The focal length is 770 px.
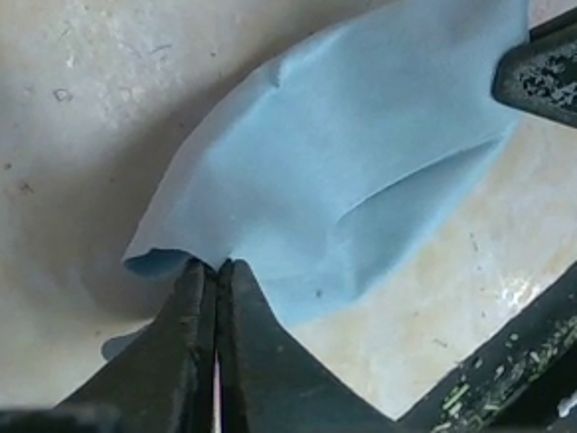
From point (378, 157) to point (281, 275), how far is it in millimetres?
37

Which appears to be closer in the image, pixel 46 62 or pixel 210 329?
pixel 210 329

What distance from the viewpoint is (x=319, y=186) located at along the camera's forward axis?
0.610ft

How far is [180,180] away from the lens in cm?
16.7

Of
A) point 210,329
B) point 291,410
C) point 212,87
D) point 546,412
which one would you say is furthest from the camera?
point 546,412

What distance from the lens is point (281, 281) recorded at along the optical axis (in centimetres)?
18.2

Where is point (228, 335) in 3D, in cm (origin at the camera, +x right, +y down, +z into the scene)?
(-0.8, 1.6, 10.6)

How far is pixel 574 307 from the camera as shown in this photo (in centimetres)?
30.3

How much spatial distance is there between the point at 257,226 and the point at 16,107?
0.060 m

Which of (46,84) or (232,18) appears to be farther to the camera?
(232,18)

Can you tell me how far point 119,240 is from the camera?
18.3 cm

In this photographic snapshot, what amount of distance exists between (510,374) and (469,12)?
0.156m

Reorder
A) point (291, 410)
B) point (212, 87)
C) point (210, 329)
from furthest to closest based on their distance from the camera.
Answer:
point (212, 87)
point (210, 329)
point (291, 410)

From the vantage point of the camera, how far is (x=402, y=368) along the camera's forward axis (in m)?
0.237

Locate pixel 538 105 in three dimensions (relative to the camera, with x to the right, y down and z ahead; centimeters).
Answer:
(5.6, -2.5, 17.7)

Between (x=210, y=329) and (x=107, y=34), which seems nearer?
(x=210, y=329)

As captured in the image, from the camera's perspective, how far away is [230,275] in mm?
137

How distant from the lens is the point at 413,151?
189 millimetres

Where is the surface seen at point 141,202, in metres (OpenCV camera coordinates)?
(-0.036, -0.003, 0.185)

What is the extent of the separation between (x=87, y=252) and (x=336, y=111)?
0.223 ft

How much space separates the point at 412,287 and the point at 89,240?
10.1cm

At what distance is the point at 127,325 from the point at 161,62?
6.4 cm

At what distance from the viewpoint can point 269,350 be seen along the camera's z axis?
99 mm
